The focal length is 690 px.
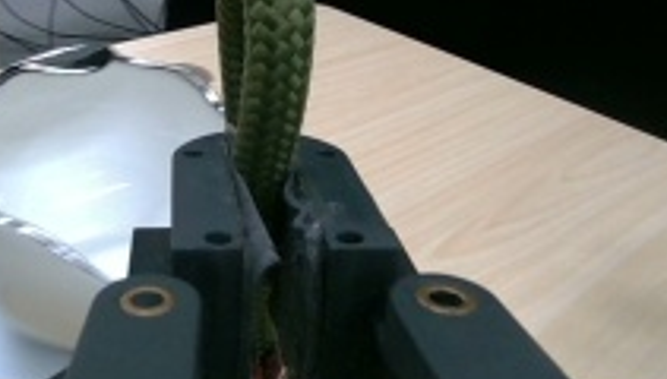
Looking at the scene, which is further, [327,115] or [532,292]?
[327,115]

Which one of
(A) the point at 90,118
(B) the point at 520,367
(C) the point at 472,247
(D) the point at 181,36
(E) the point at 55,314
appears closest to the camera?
(B) the point at 520,367

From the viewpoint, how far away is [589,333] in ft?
1.225

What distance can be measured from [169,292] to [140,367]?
1.2 cm

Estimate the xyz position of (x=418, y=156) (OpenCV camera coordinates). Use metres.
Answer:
(0.056, -0.024, 0.497)

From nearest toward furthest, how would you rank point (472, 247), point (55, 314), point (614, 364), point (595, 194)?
point (55, 314) < point (614, 364) < point (472, 247) < point (595, 194)

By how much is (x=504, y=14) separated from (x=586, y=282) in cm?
86.9

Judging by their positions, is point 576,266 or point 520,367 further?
point 576,266

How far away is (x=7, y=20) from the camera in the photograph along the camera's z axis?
1672 mm

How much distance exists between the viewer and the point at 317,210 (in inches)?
3.42

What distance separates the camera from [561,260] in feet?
1.381

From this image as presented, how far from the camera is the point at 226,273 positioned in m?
0.077

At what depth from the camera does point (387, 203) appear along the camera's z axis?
43.8 centimetres

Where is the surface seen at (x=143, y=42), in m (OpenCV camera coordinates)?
(-0.171, -0.133, 0.597)

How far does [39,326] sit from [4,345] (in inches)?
1.57

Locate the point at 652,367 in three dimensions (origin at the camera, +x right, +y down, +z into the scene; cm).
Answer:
(14.6, 8.3, 36.1)

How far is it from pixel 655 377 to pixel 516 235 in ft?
0.352

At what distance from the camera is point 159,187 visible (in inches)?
12.99

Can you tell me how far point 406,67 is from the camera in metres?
0.633

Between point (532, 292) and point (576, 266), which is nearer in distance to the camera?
point (532, 292)

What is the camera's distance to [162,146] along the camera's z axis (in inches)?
12.80

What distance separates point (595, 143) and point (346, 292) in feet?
1.701
